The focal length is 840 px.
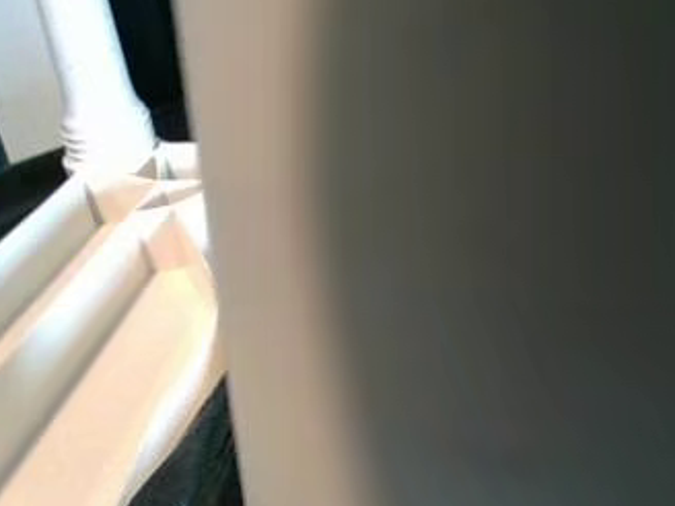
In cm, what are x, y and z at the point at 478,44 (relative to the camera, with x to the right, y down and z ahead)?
(0.8, -1.2, 4.5)

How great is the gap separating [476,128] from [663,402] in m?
0.021

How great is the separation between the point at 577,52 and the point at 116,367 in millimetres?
315

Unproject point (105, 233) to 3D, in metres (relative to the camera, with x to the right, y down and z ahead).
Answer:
(-0.118, -0.010, 0.443)

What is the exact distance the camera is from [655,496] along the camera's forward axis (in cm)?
5.4

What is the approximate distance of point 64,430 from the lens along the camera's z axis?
0.308m

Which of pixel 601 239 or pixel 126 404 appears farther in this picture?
pixel 126 404

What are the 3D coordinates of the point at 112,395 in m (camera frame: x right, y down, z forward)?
(-0.084, 0.054, 0.324)

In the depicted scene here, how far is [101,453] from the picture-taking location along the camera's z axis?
0.297 meters

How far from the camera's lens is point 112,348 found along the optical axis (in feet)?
1.144

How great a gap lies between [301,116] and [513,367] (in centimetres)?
2.1

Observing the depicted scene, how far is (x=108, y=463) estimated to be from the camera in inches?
11.54

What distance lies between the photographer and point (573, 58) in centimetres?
4.4

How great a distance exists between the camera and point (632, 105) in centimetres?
4.5

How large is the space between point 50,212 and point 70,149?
5.4cm

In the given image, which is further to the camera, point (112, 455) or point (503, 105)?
point (112, 455)

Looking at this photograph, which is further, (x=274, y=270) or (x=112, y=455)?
(x=112, y=455)

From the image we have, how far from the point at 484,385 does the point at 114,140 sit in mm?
439

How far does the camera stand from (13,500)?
28.1 centimetres

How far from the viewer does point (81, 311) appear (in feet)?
1.213
